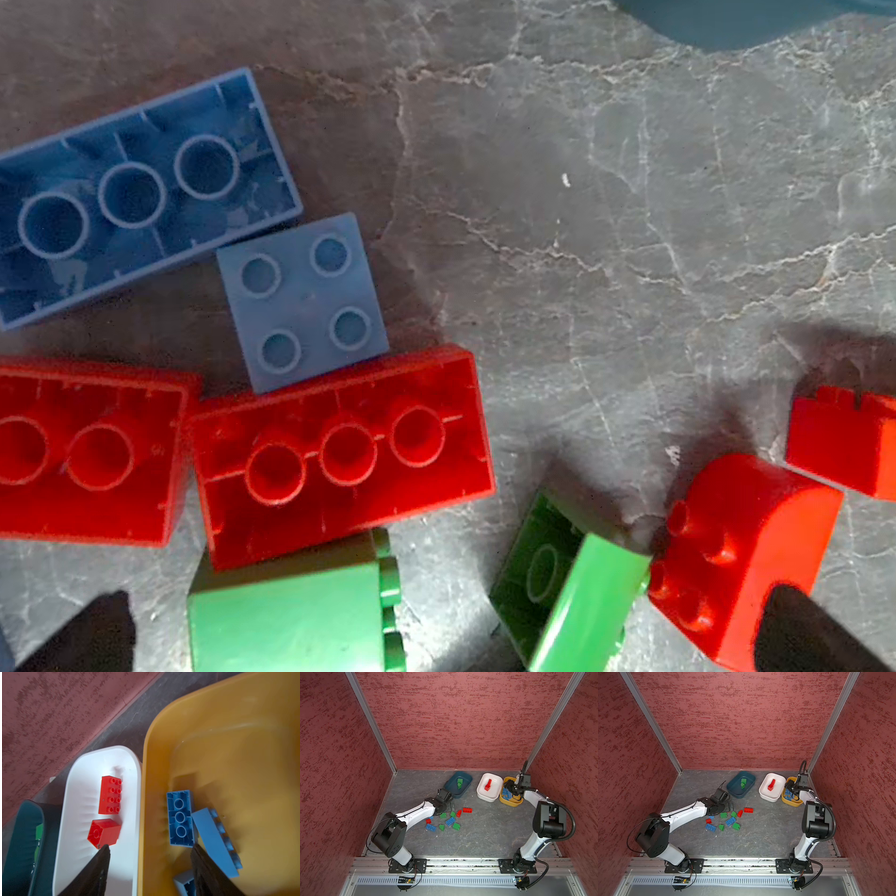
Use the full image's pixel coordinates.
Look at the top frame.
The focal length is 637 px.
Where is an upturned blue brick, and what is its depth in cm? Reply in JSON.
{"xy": [121, 197], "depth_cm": 13.8}
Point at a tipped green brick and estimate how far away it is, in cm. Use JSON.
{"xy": [571, 597], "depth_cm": 14.6}
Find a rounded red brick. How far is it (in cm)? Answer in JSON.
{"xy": [747, 542], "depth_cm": 15.7}
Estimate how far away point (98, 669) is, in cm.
8.5
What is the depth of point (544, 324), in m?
0.176
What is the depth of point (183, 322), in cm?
15.7
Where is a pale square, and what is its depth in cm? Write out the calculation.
Location: (303, 297)
Edge pixels: (234, 323), (373, 283)
Span in the image = sqrt((373 - 234)^2 + (323 - 283)^2) = 145 px
Physical span ≈ 3.2 cm
Distance from the camera = focal length * physical span / span in the image = 637 * 3.2 / 145 = 14.1 cm
